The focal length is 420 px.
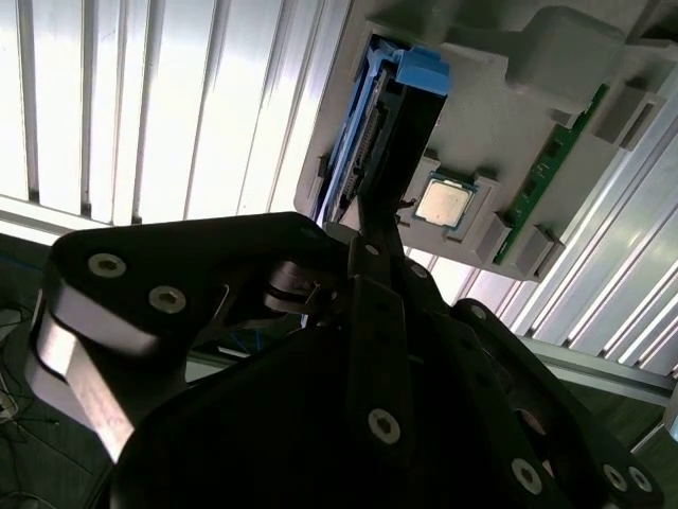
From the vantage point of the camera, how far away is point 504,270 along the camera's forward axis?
34.0 centimetres

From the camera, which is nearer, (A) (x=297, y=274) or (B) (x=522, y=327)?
(A) (x=297, y=274)

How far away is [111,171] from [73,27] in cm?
9.6

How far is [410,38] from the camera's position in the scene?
0.831 feet

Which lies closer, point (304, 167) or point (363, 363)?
point (363, 363)

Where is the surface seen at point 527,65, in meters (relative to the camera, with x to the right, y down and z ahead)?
(0.065, -0.064, 0.143)

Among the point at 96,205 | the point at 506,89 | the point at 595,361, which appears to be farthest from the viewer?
the point at 595,361

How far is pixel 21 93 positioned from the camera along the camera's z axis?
0.284 meters

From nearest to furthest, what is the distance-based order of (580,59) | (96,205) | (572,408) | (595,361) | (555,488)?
1. (555,488)
2. (572,408)
3. (580,59)
4. (96,205)
5. (595,361)

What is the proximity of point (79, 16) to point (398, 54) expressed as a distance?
23.5 cm

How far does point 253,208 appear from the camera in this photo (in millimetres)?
326

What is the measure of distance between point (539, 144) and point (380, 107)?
196 mm

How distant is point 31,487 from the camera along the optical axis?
1.909 metres

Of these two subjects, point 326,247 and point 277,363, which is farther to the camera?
point 326,247

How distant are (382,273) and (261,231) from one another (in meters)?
0.034

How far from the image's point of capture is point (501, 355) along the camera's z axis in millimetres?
109

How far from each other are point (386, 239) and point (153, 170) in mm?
238

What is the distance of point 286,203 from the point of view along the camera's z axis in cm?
32.3

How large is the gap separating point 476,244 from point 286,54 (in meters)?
0.193

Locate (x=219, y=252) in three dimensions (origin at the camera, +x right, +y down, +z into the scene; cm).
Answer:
(-2.6, 0.0, 9.3)

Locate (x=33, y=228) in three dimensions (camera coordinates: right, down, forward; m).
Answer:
(-0.249, -0.019, 0.339)

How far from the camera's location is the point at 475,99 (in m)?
0.274

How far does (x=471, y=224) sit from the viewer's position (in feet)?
1.020
